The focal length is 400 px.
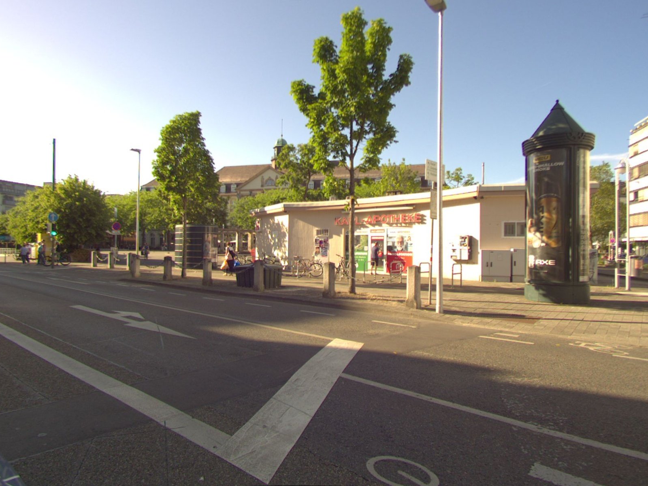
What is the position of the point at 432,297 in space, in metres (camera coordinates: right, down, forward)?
(2.97, 1.45, 11.38)

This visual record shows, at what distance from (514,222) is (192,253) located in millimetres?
17366

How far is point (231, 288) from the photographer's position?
1362 centimetres

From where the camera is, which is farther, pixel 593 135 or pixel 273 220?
pixel 273 220

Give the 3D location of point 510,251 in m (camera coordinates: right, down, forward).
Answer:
(7.65, 0.34, 17.14)

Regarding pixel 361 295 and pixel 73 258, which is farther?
pixel 73 258

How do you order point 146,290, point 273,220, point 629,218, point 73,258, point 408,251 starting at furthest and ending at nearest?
point 73,258 > point 273,220 > point 408,251 > point 629,218 > point 146,290

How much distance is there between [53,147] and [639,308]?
138 ft

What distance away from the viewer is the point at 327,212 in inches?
938

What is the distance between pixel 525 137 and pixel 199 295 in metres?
10.4

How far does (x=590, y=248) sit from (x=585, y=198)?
1.28 m

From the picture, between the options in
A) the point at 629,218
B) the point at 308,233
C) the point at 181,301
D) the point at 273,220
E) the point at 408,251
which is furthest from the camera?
the point at 273,220

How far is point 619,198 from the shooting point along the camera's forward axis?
615 inches

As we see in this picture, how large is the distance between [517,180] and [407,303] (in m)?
10.1

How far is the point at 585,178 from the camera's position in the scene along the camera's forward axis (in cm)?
1101

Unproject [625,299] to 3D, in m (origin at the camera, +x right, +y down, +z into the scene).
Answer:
(7.96, 1.46, 11.23)

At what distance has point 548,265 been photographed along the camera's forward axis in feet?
36.5

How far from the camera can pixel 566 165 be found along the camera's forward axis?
10953 mm

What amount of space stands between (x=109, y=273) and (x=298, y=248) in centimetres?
1055

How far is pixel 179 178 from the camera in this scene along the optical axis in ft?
57.2

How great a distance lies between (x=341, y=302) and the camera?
1053 cm

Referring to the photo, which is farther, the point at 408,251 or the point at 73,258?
the point at 73,258

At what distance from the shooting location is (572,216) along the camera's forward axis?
10.8 meters
